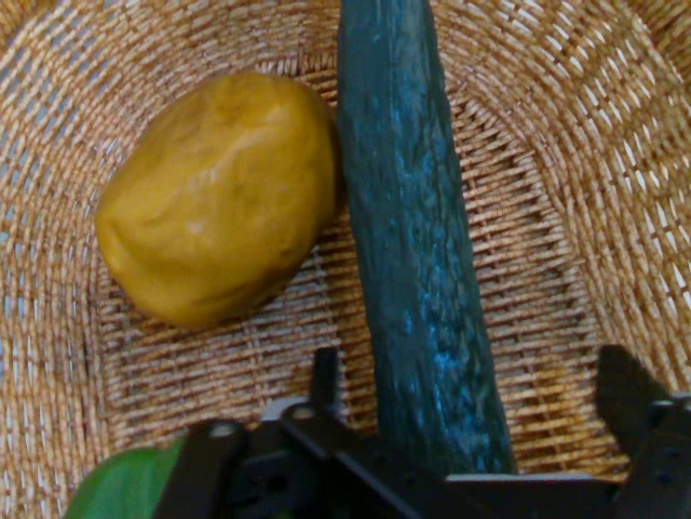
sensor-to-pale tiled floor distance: Can't see any pale tiled floor
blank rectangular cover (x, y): Blank rectangular cover not found
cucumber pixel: column 421, row 271
